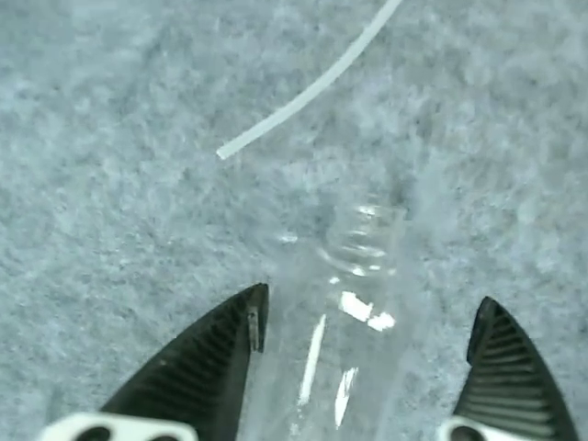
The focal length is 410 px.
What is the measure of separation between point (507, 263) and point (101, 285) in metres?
0.13

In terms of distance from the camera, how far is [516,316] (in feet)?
0.46

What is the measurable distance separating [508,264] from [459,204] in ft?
0.09

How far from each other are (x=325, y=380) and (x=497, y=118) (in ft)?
0.33

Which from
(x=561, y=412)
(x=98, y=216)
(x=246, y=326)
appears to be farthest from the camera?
(x=98, y=216)

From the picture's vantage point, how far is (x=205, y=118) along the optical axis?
0.401 feet

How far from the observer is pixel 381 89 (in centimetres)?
12.1

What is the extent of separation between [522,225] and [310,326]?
0.249 feet

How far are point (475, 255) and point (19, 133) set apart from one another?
0.474 ft

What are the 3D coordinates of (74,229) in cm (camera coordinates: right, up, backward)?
(-7.1, -0.3, -13.0)

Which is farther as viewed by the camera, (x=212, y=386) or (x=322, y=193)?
(x=322, y=193)

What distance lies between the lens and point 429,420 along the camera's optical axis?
0.501 feet

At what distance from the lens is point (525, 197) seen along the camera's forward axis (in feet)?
0.43

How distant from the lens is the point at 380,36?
0.12 m

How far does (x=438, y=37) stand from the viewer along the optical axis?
0.389 ft

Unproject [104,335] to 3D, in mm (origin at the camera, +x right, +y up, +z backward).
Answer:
(-68, -39, -140)

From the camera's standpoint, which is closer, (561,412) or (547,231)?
(561,412)

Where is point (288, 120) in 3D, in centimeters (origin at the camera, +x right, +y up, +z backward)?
(-0.5, 3.0, -12.3)

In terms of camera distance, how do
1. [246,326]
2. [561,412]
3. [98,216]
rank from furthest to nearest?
[98,216], [246,326], [561,412]

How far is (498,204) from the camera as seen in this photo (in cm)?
13.0

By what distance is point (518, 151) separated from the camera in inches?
4.98
